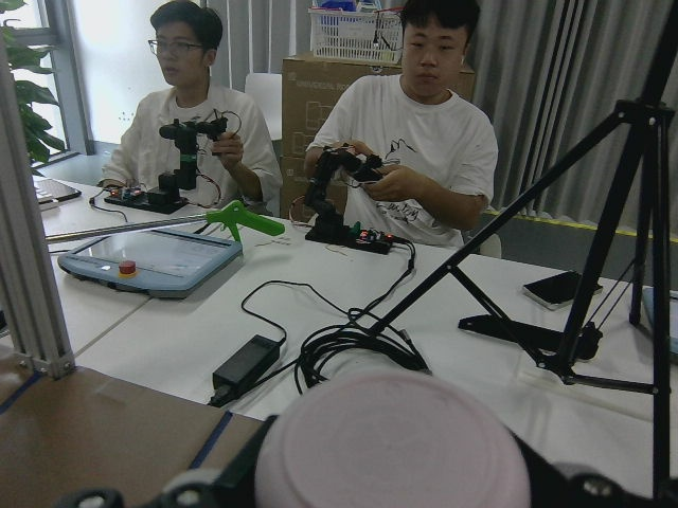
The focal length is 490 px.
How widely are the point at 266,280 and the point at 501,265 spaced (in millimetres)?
511

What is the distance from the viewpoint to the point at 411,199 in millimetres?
1424

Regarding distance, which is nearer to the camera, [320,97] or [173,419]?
[173,419]

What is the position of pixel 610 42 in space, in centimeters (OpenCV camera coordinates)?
(152.8, -120.0, 278.1)

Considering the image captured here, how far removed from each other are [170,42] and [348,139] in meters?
0.583

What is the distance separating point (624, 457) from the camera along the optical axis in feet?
2.068

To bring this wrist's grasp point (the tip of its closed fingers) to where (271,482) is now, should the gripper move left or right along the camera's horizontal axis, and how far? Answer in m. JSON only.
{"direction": "left", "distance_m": 0.027}

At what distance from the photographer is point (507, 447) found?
0.391 feet

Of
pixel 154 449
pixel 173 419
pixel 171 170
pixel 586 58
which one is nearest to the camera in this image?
pixel 154 449

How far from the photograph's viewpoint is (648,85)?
54.0 centimetres

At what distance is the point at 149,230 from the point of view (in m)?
1.067

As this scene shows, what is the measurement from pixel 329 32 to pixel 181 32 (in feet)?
3.966

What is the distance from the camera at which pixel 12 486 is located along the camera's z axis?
0.464 metres

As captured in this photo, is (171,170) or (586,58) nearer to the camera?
(171,170)

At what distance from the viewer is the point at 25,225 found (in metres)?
0.502

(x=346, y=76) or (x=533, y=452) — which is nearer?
(x=533, y=452)

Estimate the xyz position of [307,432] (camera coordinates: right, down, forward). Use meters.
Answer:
(-0.008, 0.043, 0.120)

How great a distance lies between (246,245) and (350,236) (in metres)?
0.237

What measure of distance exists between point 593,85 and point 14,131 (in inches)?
123.19

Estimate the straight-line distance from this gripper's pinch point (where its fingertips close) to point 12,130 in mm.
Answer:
478

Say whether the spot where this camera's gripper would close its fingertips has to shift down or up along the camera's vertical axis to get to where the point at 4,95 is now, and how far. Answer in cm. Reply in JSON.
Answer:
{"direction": "up", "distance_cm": 20.3}

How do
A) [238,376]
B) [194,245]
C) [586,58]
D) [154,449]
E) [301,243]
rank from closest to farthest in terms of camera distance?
1. [154,449]
2. [238,376]
3. [194,245]
4. [301,243]
5. [586,58]

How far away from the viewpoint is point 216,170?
5.011 ft

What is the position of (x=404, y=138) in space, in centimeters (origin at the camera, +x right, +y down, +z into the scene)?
(18.4, -34.0, 144.3)

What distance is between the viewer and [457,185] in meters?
1.454

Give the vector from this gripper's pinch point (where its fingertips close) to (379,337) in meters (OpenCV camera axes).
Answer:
(0.051, 0.078, 0.645)

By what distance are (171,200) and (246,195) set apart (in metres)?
0.301
